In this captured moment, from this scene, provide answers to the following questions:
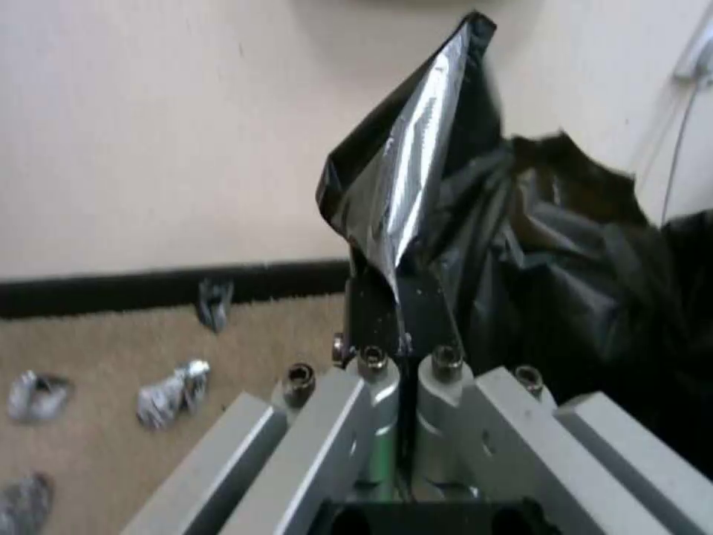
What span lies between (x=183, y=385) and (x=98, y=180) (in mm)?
222

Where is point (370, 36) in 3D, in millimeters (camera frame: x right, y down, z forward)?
(18, -202, 413)

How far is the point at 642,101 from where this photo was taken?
0.522m

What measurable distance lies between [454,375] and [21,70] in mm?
493

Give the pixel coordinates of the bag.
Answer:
(549, 260)

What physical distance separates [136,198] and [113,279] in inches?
4.73

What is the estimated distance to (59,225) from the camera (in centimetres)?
47.4

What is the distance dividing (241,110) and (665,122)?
624 millimetres

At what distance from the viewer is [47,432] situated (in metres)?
0.418

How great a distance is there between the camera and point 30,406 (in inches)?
17.05

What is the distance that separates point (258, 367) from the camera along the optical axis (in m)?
0.505

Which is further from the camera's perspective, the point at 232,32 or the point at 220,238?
the point at 220,238

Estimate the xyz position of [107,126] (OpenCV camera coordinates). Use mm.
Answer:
(-288, -126, 417)

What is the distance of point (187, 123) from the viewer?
0.432 metres

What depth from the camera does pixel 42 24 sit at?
35.2cm

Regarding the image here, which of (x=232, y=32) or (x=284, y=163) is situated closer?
(x=232, y=32)

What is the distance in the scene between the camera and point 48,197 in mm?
449
